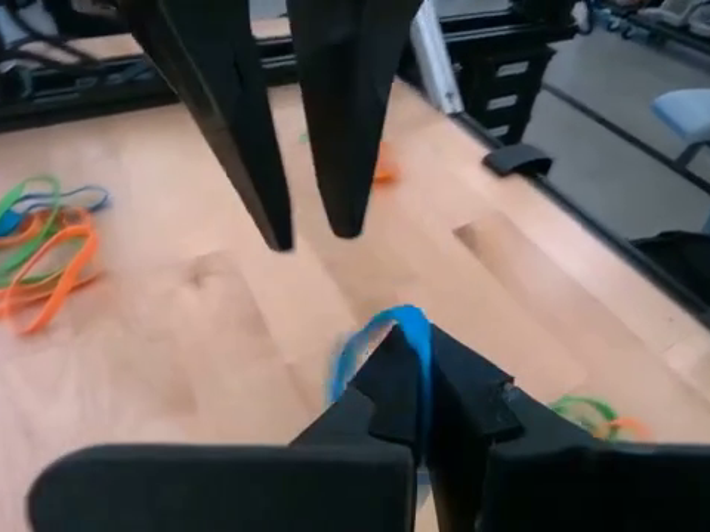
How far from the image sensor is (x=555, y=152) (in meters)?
1.950

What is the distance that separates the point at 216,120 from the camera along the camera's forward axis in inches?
4.24

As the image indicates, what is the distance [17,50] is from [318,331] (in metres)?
0.351

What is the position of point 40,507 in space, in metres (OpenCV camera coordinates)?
(-0.024, 0.018, 0.037)

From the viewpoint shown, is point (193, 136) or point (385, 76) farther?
point (193, 136)

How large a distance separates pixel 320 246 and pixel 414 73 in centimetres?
26.2

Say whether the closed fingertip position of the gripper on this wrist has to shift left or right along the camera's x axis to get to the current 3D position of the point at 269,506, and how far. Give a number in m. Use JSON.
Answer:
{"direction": "left", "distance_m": 0.020}

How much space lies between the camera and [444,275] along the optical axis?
0.975 ft

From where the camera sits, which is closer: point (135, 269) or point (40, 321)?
point (40, 321)

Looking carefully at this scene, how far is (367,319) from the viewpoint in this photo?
271 millimetres

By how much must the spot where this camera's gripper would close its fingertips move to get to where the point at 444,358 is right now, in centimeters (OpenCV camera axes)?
(0.2, -0.4, -2.4)

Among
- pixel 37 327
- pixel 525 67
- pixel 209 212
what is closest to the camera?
pixel 37 327

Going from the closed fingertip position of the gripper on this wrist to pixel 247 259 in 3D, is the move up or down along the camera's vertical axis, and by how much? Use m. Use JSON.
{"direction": "up", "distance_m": 0.024}

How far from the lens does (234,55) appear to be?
103mm

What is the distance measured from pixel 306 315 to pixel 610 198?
1.783 m

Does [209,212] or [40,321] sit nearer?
[40,321]

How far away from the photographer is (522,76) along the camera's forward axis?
593 millimetres

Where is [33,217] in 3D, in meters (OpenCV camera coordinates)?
(-0.201, -0.030, 0.305)

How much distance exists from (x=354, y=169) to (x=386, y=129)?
31.3cm

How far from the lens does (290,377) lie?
242mm

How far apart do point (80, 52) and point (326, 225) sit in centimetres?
28.0

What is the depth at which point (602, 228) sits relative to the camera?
0.338 meters

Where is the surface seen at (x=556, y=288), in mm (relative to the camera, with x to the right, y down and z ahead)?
(126, 14, 294)

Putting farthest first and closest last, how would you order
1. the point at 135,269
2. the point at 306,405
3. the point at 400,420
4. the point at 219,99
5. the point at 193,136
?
1. the point at 193,136
2. the point at 135,269
3. the point at 306,405
4. the point at 219,99
5. the point at 400,420

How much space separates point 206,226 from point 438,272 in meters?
0.155

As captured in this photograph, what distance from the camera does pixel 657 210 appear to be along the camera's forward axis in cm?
170.8

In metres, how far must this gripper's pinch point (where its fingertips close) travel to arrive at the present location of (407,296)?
0.176
